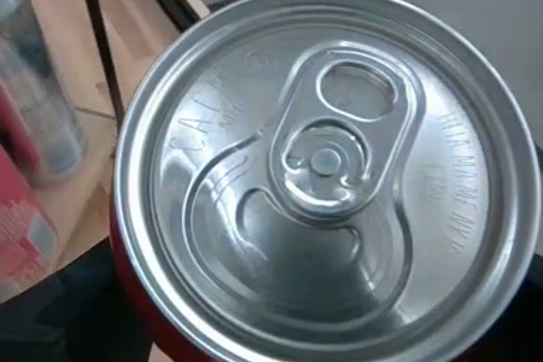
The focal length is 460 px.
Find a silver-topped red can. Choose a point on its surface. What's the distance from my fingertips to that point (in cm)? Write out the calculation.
Where the fingertips would meet: at (311, 239), depth ≈ 10.9 cm
Silver-topped red can: at (324, 202), depth ≈ 6.3 cm
Ahead = object depth − fingertip depth = 6.3 − 10.9 = -4.6 cm
Right of the fingertips ≈ -0.3 cm
Down from the fingertips ≈ -1.3 cm
Straight-line distance = √(ahead² + right² + down²) = √((-4.6)² + (-0.3)² + (-1.3)²) = 4.8 cm
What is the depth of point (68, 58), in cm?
43.2
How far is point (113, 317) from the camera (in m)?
0.071
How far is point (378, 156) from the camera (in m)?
0.065
